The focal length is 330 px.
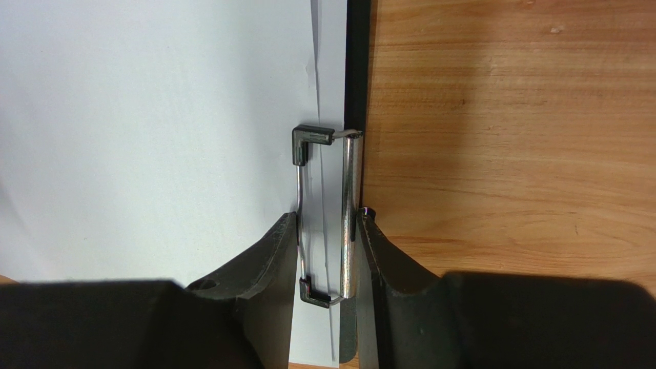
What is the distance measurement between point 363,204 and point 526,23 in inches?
3.50

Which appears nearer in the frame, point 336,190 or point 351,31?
point 351,31

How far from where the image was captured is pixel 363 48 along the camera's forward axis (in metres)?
0.116

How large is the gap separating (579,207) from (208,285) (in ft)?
0.437

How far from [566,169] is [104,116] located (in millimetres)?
205

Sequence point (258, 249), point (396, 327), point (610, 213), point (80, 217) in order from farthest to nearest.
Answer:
point (80, 217) → point (610, 213) → point (258, 249) → point (396, 327)

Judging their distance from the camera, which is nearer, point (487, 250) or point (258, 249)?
point (258, 249)

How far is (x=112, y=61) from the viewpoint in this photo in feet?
0.483

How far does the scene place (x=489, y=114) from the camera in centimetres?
11.7

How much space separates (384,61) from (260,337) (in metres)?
0.097

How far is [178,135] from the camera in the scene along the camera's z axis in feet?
0.514

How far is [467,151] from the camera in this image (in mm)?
125

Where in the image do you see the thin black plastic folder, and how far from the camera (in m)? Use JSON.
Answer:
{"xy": [356, 69], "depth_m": 0.120}

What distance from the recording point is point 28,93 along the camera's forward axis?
0.564ft

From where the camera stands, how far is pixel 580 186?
0.394 ft

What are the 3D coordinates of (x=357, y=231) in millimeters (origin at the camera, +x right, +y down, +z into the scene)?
(12, 17, 118)

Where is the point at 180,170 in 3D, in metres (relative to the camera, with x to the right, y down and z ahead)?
(-0.073, -0.006, 0.167)

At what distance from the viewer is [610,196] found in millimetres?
119
